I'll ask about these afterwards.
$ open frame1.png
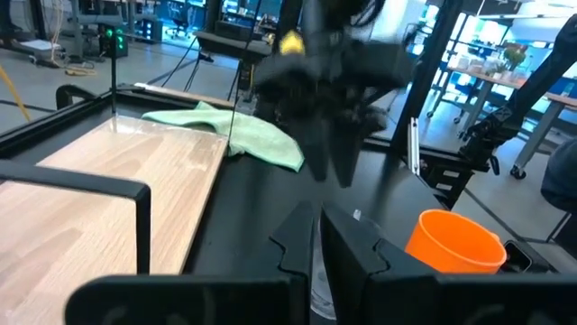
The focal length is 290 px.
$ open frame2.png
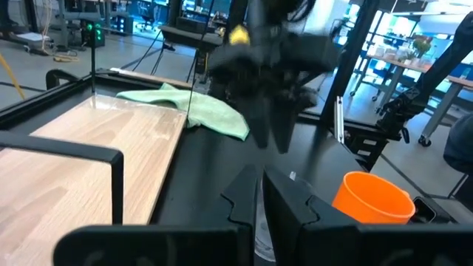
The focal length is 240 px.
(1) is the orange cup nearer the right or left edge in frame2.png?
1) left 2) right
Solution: 2) right
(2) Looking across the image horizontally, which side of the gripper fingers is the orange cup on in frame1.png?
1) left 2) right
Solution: 2) right
